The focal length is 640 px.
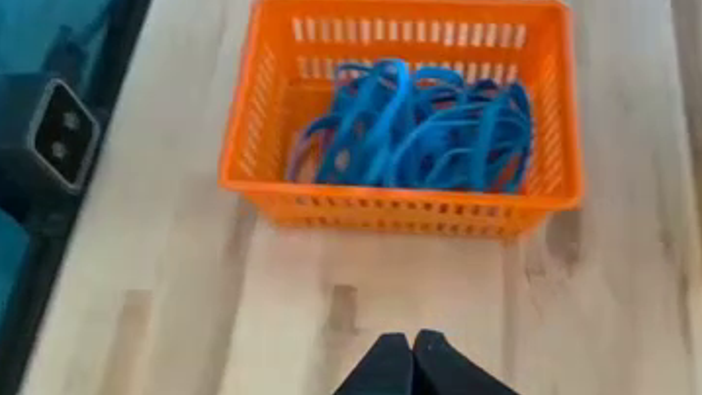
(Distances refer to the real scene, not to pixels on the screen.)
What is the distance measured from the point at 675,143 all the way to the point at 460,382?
30.0 centimetres

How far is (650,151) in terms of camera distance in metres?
0.332

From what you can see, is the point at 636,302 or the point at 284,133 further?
the point at 284,133

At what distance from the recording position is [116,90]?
1.213ft

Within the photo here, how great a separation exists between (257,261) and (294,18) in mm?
123

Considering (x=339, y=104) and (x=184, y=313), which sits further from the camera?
(x=339, y=104)

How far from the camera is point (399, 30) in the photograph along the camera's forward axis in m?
0.327

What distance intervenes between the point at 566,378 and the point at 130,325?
0.670 ft

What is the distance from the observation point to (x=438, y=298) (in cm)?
29.9

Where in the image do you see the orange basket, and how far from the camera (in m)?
(401, 114), 0.315 m

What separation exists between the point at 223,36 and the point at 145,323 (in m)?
0.180

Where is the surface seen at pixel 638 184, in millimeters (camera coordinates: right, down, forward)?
(146, -6, 322)

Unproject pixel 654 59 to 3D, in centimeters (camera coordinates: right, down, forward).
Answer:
(17.0, -7.7, 36.1)

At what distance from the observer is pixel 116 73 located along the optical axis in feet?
1.234

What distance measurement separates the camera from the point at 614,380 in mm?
275

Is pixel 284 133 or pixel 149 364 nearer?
pixel 149 364

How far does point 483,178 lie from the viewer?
297mm

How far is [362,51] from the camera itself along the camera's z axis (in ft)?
1.111
